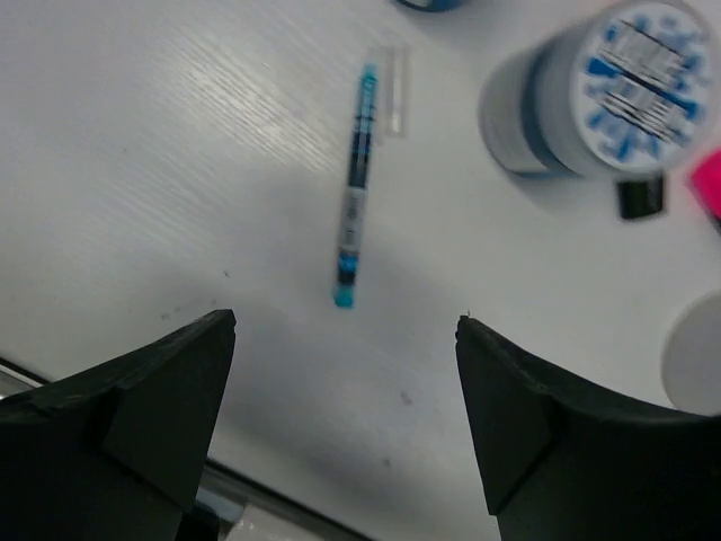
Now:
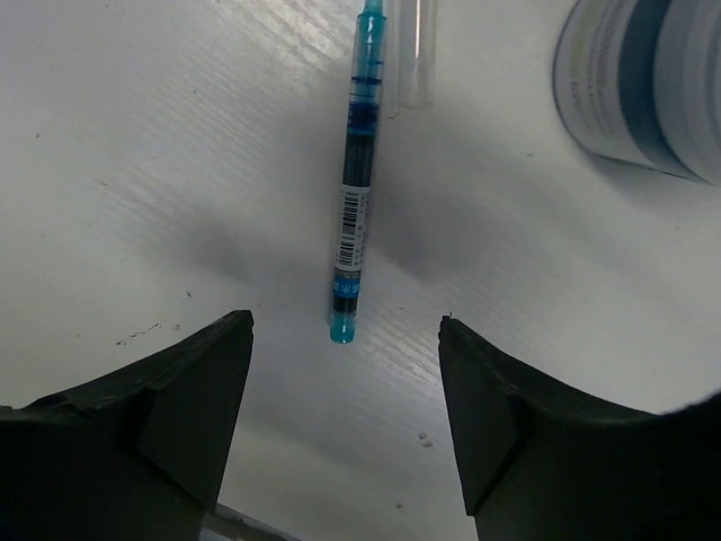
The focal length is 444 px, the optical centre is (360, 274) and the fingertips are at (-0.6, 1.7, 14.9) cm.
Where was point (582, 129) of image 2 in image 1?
[502, 153]
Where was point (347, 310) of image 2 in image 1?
[348, 282]
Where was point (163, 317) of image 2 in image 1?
[202, 293]
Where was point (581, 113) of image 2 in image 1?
[500, 142]
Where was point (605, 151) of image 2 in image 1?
[518, 167]
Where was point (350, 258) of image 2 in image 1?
[352, 241]
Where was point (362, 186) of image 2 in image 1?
[362, 188]
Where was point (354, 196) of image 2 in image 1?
[357, 196]
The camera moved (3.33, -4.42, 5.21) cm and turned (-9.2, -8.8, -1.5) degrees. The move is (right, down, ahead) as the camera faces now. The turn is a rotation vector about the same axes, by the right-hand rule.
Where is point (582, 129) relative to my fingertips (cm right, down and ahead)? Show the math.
Same point in image 1: (502, 153)
Lens distortion: small
With the camera's turn undone = (502, 153) rotated by (9.2, 8.8, 1.5) degrees = (598, 66)
Disparity in y = 66 - 129 = -63 px
Pixels from centre = 66 - 274 = -208 px
Depth = (focal length * move down - pixels from centre * move ahead) / disparity = (444 * (-4.42) - (-208) * 5.21) / (-63) = (-1962.48 - (-1083.68)) / (-63) = -878.8 / (-63) = 13.9 cm
Right of the camera = (x - centre x) * depth / focal length = (582 - 360) * 13.9 / 444 = 7.0 cm
Down from the camera = (y - centre y) * depth / focal length = (129 - 274) * 13.9 / 444 = -4.5 cm
Offset = (right, down, depth) - fingertips = (7.0, -4.5, 13.9) - (-0.6, 1.7, 14.9) = (7.6, -6.2, -1.0) cm
Between the fingers? no
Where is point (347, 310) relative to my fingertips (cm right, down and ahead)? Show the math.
Same point in image 1: (348, 282)
Lens distortion: small
With the camera's turn undone = (348, 282) rotated by (9.2, 8.8, 1.5) degrees = (418, 211)
Disparity in y = 211 - 310 = -99 px
Pixels from centre = 211 - 274 = -63 px
Depth = (focal length * move down - pixels from centre * move ahead) / disparity = (444 * (-4.42) - (-63) * 5.21) / (-99) = (-1962.48 - (-328.23)) / (-99) = -1634.25 / (-99) = 16.5 cm
Right of the camera = (x - centre x) * depth / focal length = (347 - 360) * 16.5 / 444 = -0.5 cm
Down from the camera = (y - centre y) * depth / focal length = (310 - 274) * 16.5 / 444 = 1.3 cm
Offset = (right, down, depth) - fingertips = (-0.5, 1.3, 16.5) - (-0.6, 1.7, 14.9) = (0.1, -0.4, 1.6) cm
Between the fingers? maybe
